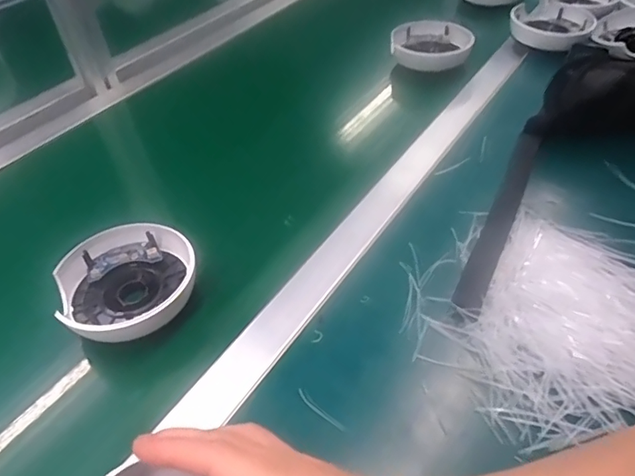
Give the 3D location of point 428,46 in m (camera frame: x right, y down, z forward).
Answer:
(0.164, -0.284, 0.740)

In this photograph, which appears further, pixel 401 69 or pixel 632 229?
pixel 401 69

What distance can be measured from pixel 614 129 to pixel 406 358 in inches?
14.91

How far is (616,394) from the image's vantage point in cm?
36.1

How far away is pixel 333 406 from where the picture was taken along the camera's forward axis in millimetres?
368

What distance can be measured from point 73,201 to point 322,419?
87.8 centimetres

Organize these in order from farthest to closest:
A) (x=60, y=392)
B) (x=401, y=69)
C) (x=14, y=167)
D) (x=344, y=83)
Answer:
(x=344, y=83) → (x=14, y=167) → (x=401, y=69) → (x=60, y=392)

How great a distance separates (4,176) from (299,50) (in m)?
0.87

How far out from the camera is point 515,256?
0.46 meters

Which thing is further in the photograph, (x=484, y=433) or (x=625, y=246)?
(x=625, y=246)

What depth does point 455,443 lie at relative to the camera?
0.35 m

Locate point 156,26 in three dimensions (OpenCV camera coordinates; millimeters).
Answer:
(-406, -534, 1261)

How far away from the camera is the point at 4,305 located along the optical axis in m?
1.04

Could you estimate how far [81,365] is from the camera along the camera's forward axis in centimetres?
40.9

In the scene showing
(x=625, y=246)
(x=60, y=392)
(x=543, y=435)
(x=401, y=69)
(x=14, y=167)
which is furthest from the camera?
(x=14, y=167)

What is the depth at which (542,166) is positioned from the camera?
1.798 feet

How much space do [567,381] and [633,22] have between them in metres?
0.64

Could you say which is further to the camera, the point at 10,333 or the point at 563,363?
the point at 10,333

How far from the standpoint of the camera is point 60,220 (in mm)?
1049

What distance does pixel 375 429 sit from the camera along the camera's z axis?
1.169 ft

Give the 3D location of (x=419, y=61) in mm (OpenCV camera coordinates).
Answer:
(143, -247, 698)

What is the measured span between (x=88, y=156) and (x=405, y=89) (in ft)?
2.12

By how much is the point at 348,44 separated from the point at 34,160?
0.90m
